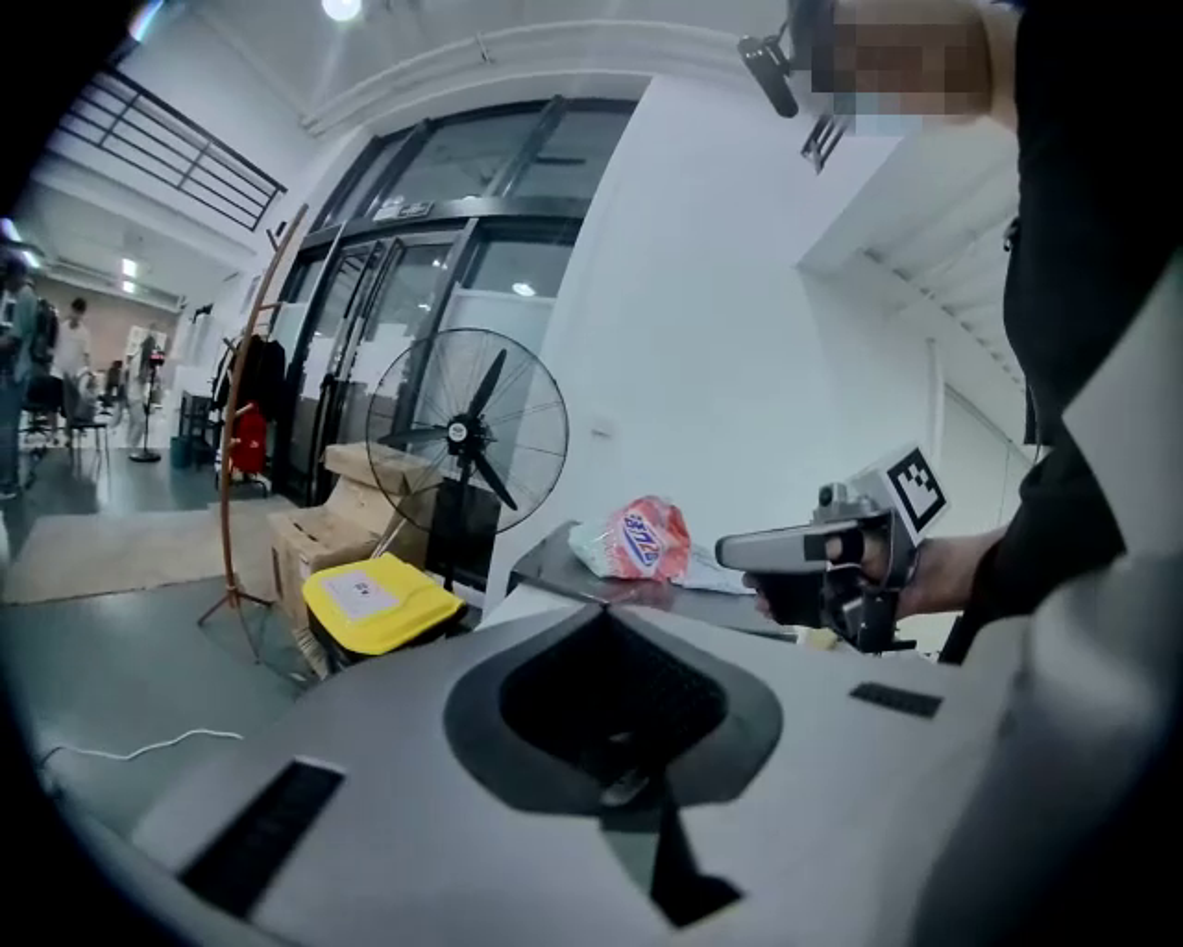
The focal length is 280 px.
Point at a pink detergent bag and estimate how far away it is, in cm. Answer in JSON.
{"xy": [642, 541], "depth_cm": 61.5}
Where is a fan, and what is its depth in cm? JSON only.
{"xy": [450, 422], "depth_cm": 93.6}
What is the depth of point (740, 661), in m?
0.058
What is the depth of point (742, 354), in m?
1.168
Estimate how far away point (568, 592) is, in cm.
49.8
